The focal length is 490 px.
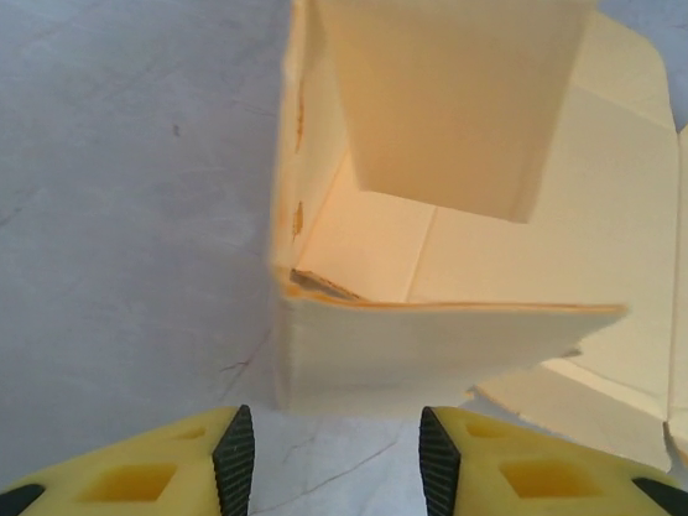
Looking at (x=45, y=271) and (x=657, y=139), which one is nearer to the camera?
(x=45, y=271)

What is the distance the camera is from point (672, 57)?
267mm

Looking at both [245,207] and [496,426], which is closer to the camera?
[496,426]

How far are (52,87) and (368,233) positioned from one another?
0.115 meters

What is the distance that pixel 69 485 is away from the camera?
6.2 centimetres

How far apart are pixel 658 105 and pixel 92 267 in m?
0.259

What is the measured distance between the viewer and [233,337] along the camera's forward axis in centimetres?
14.5

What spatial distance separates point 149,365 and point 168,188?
5.6 cm

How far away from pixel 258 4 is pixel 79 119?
0.085 m

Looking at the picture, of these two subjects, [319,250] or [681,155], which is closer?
[319,250]

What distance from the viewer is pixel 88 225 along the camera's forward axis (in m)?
0.142

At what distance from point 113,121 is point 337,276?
8.9cm

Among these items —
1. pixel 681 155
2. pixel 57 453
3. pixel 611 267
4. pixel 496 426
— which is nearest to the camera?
pixel 496 426

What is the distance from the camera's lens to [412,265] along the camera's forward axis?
0.566ft

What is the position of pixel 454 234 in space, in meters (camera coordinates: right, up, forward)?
(0.041, 0.009, 0.182)

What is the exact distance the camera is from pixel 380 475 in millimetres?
144

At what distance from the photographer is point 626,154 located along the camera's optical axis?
0.724ft

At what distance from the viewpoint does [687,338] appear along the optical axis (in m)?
0.194

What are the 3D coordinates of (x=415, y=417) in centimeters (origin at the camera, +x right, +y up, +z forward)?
(2.2, -5.0, 15.3)

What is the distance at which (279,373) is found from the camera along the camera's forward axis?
0.471 ft

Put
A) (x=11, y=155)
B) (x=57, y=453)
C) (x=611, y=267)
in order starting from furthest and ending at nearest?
(x=611, y=267)
(x=11, y=155)
(x=57, y=453)

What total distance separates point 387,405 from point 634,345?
0.105 metres

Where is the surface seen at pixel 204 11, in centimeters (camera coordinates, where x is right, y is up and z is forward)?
(-5.3, 9.4, 18.1)
